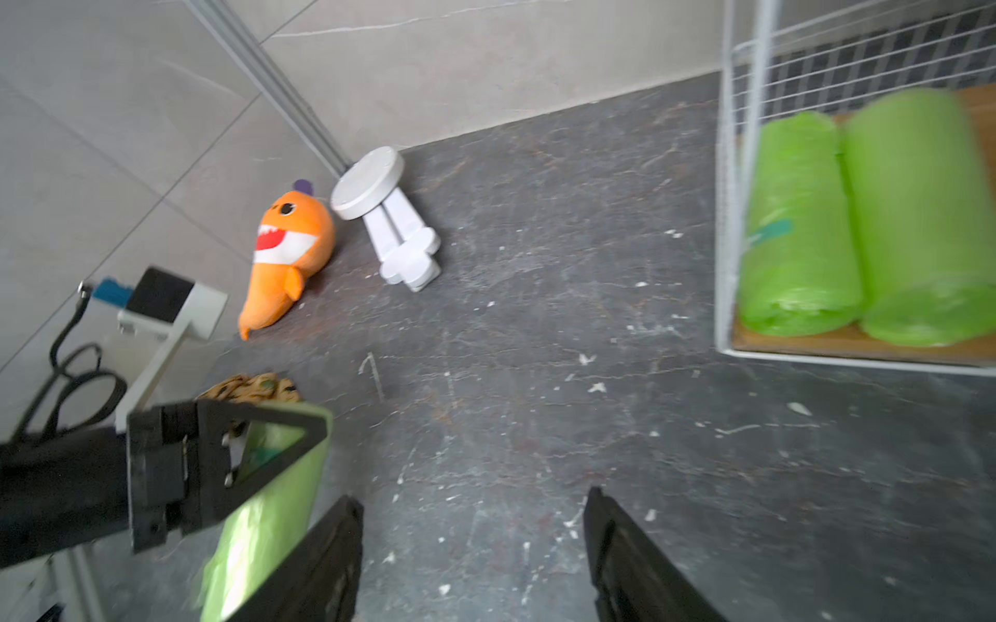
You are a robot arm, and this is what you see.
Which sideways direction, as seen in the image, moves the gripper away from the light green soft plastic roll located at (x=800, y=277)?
Left
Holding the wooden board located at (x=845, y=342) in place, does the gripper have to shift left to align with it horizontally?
No
